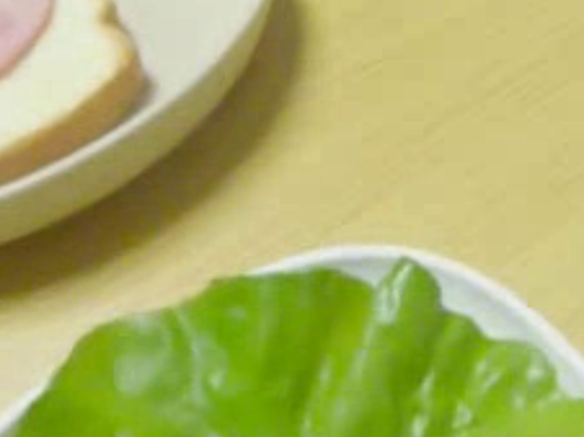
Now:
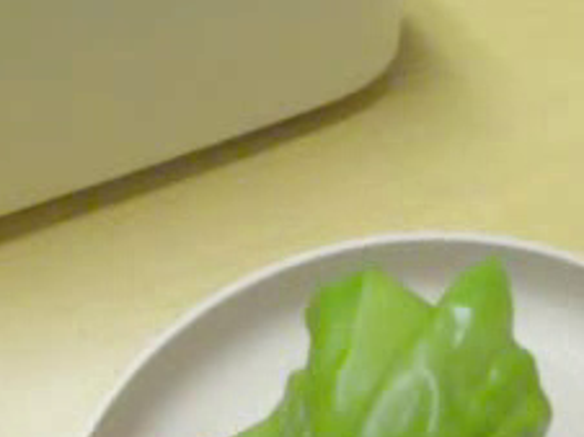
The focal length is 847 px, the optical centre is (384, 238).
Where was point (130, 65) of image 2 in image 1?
out of view
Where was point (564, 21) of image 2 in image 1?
out of view
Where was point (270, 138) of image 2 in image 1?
out of view
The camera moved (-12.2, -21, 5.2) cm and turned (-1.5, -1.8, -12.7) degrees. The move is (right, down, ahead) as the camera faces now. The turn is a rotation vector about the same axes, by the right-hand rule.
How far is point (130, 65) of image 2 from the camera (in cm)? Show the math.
In image 1: out of view, so can't triangulate
Depth by eye: about 23.3 cm
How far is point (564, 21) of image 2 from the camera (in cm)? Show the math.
In image 1: out of view, so can't triangulate
Depth by eye: about 36.1 cm
